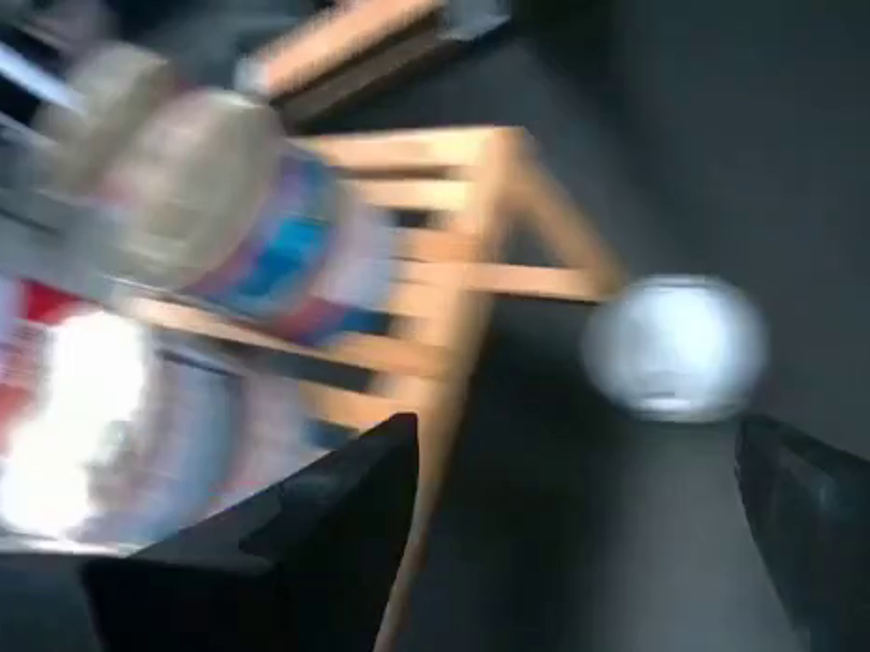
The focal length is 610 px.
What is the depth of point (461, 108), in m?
0.558
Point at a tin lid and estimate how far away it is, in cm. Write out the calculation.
Location: (194, 175)
Edge pixels: (142, 285), (230, 93)
Size in pixels = sqrt((230 - 142)**2 + (285 - 93)**2) = 211 px
Real size ~ 7.8 cm
Depth = focal length * real size / size in pixels = 610 * 7.8 / 211 = 22.5 cm
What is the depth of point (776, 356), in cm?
35.5
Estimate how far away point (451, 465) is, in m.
0.429
